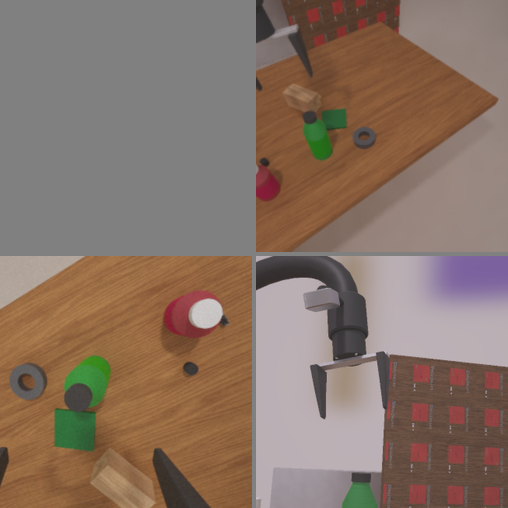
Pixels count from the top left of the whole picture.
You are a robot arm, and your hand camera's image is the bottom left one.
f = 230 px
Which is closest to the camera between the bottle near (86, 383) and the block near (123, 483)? The bottle
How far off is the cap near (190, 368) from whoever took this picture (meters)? Approx. 0.376 meters
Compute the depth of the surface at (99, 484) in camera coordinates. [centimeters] Approx. 38.7 centimeters
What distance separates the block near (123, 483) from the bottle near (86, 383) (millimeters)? Approx. 207 millimeters
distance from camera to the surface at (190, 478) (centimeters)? Approx. 44.5 centimeters
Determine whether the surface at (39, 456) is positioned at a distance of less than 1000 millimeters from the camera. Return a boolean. True
